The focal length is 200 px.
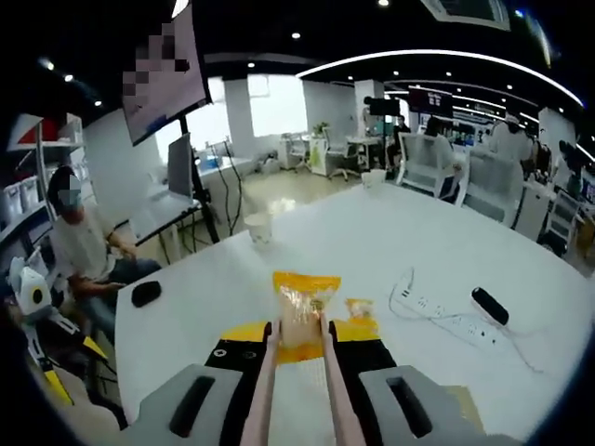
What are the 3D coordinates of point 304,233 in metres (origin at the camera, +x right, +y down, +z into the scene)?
(0.010, 0.012, 0.587)

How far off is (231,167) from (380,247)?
1904 mm

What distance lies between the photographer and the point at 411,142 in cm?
146.0

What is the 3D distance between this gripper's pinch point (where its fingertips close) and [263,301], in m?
0.277

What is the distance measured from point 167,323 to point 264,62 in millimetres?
5291

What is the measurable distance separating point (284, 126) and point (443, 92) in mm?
4068

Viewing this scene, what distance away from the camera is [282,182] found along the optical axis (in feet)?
12.251

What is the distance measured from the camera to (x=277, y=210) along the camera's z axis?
2628mm

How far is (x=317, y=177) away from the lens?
383.6cm

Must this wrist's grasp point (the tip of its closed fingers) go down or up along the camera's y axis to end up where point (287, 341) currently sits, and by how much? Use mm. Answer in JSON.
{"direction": "down", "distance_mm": 20}

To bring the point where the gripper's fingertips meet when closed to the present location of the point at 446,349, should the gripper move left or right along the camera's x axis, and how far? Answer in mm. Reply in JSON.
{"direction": "right", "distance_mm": 233}

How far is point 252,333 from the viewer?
8.9 centimetres

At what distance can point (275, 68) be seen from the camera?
379.5cm

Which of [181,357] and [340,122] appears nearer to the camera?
[181,357]

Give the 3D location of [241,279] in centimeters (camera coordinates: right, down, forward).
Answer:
(-14.1, 11.6, 43.7)

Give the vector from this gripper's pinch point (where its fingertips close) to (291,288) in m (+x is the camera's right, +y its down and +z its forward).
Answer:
(-0.018, -0.013, 0.009)

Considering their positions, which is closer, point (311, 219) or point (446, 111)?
point (311, 219)

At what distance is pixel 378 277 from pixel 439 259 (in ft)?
0.608

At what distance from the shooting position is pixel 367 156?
3346mm

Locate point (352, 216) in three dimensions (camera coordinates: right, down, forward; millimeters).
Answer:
(176, -47, 653)

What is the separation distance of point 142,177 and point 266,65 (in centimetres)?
389.0

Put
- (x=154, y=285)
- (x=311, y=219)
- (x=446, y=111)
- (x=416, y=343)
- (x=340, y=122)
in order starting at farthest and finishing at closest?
1. (x=340, y=122)
2. (x=446, y=111)
3. (x=311, y=219)
4. (x=154, y=285)
5. (x=416, y=343)

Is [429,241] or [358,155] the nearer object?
[429,241]

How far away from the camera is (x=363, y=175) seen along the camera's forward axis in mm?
814

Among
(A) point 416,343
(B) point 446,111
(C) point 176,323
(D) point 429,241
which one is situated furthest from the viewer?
(B) point 446,111

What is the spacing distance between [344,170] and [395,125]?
4.714ft

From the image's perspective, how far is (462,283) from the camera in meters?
0.326
